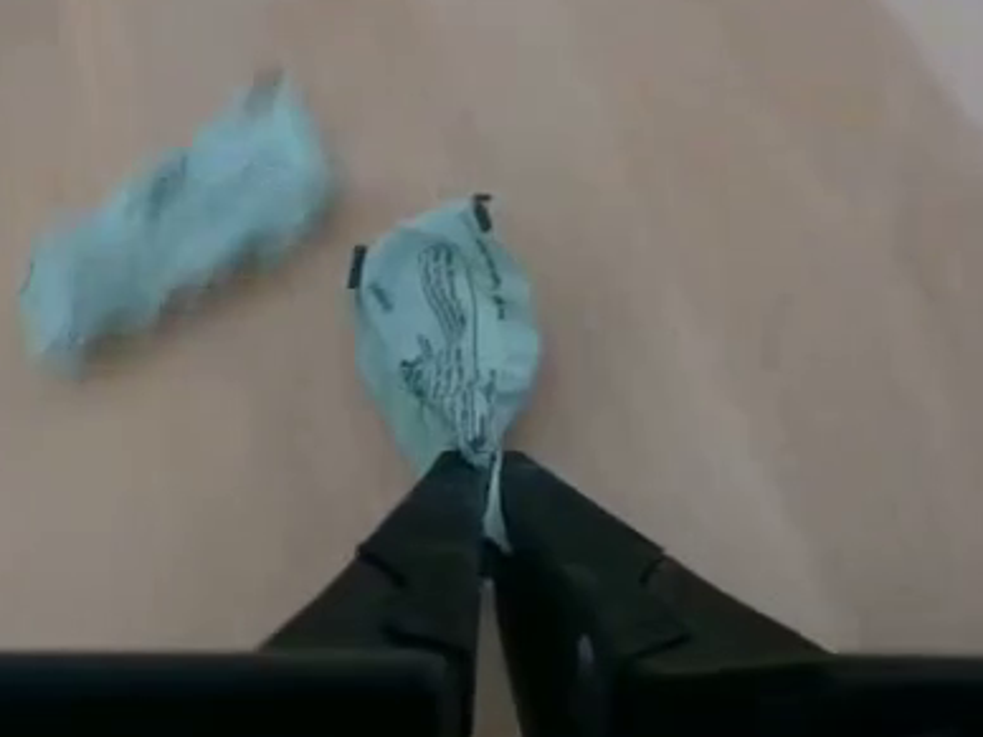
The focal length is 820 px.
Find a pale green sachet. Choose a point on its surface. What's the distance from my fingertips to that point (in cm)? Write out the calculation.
Where the fingertips would meet: at (478, 483), depth ≈ 10.9 cm
Pale green sachet: at (449, 340), depth ≈ 11.2 cm
Ahead = object depth − fingertip depth = 11.2 − 10.9 = 0.3 cm
Right of the fingertips ≈ -0.4 cm
Down from the fingertips ≈ -1.9 cm
Straight-line distance = √(ahead² + right² + down²) = √(0.3² + (-0.4)² + (-1.9)²) = 2.0 cm
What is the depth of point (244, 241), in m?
0.133
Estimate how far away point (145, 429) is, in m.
0.125
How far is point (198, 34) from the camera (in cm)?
15.6
